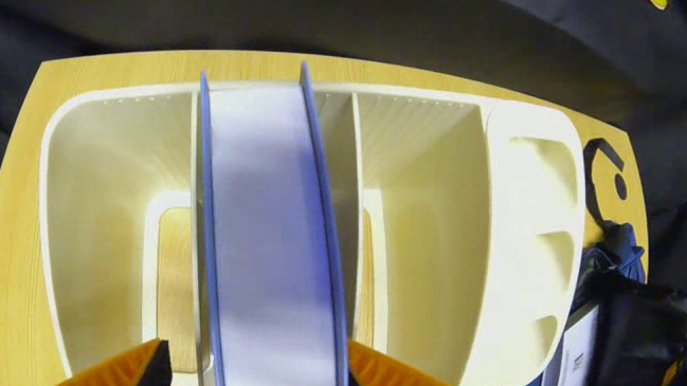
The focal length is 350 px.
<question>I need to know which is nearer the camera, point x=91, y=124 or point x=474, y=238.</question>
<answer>point x=91, y=124</answer>
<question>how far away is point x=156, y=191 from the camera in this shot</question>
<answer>25.6 centimeters</answer>
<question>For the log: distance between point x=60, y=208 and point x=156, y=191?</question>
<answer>13.1 centimeters</answer>
